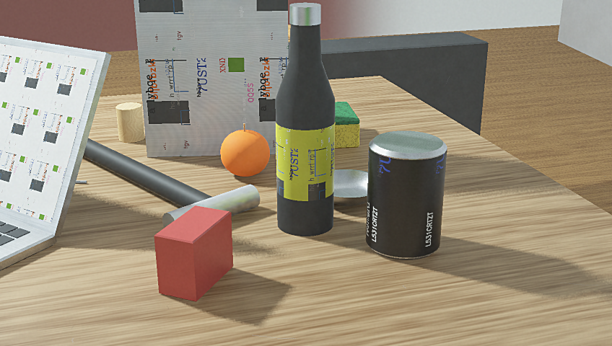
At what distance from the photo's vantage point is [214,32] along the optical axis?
3.007 ft

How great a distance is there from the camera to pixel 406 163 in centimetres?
66.3

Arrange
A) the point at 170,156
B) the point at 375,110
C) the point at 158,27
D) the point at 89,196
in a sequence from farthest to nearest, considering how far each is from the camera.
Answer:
1. the point at 375,110
2. the point at 170,156
3. the point at 158,27
4. the point at 89,196

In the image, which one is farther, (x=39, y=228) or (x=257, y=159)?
(x=257, y=159)

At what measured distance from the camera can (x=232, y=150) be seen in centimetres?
87.7

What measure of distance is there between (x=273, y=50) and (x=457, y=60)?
128.2 centimetres

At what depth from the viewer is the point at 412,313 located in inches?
24.22

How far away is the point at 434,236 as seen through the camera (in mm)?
702

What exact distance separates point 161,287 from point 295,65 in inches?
9.59

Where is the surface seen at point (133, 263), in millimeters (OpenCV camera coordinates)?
(-166, 87, 698)

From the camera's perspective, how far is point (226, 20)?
2.994 feet

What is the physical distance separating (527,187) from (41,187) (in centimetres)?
55.1

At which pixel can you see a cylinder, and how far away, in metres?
(130, 122), 1.016 metres

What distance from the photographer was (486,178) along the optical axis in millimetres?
902

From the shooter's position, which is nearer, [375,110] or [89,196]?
[89,196]

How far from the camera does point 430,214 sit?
688 mm

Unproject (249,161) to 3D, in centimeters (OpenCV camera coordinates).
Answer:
(-6.8, -1.3, 87.7)

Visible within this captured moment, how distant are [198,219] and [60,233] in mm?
174

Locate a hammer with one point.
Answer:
(170, 185)
